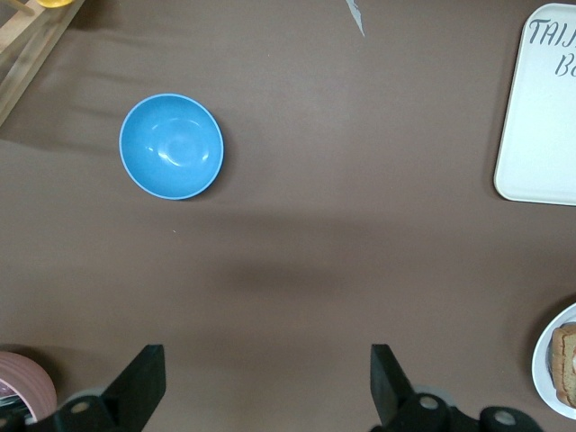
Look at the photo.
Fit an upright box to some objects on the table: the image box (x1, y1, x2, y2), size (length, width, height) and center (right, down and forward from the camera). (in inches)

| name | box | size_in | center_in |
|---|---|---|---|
| blue bowl | [119, 94, 224, 200] | [5.3, 5.1, 1.8] | [-6.1, -3.7, 19.0] |

